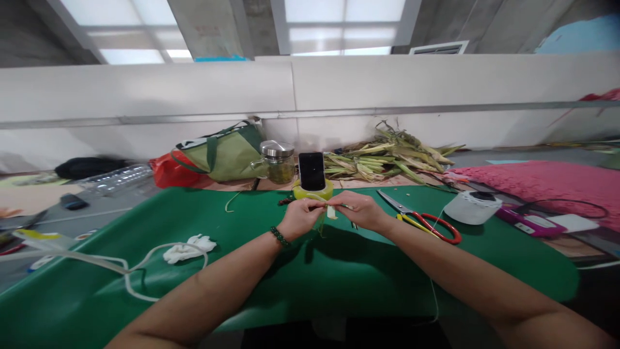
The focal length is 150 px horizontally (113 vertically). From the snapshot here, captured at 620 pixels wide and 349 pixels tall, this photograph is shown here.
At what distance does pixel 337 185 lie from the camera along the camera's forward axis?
51.9 cm

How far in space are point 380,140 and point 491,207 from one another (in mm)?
483

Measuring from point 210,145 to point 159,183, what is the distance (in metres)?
0.291

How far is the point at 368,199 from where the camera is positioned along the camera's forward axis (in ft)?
0.881

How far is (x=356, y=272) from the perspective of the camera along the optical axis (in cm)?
26.7

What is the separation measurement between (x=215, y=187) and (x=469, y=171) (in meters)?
0.927

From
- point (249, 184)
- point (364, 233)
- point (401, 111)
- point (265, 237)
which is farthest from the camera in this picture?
point (401, 111)

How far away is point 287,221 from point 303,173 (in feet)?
0.713

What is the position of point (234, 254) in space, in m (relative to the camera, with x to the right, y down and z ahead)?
(-0.111, 0.158, 0.231)

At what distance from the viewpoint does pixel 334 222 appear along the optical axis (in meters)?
0.357

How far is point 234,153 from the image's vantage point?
0.493 meters

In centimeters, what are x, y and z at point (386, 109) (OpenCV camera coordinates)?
(33.2, -37.2, 63.2)

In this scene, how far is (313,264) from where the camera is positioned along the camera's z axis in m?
0.277

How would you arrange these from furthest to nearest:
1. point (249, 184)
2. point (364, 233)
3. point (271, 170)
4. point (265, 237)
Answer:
point (249, 184)
point (271, 170)
point (364, 233)
point (265, 237)

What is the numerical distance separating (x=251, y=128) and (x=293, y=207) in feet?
1.416

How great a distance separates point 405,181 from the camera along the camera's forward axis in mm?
536

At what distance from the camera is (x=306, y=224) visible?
0.873 ft

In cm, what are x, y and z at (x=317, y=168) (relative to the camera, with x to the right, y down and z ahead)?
(3.0, -3.0, 44.7)

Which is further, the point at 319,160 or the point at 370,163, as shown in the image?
the point at 370,163

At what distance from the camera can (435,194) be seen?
47.9 cm

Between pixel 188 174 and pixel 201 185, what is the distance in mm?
83

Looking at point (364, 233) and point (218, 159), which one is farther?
point (218, 159)

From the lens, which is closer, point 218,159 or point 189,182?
point 218,159
